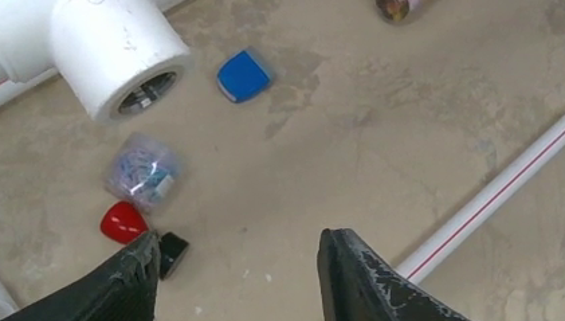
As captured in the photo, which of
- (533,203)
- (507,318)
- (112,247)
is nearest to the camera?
(112,247)

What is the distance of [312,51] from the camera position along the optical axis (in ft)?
2.08

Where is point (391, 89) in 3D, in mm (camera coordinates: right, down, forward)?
(120, -79, 635)

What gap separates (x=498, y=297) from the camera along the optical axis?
0.58m

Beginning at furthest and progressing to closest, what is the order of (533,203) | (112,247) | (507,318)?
(533,203)
(507,318)
(112,247)

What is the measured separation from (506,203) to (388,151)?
139 mm

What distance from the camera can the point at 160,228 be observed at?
54.3 centimetres

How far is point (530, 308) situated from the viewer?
58.5 cm

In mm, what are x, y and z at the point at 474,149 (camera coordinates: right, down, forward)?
(210, -12, 631)

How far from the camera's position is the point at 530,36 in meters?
0.69

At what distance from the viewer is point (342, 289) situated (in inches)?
4.90

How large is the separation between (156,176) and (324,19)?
272mm

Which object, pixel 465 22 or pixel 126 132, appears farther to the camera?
pixel 465 22

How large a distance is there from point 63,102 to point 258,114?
19.3 cm

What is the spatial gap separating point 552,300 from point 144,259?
1.893ft

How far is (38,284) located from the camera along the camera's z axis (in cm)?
50.9

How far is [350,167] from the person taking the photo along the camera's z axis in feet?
1.96

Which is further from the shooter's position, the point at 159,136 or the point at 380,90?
the point at 380,90

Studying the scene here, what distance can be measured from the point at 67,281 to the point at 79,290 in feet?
1.48

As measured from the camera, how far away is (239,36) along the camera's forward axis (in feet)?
2.04

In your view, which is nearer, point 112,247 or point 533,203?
point 112,247

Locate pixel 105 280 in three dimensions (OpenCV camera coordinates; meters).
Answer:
(-0.032, 0.021, 0.104)

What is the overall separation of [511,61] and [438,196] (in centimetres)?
20.3
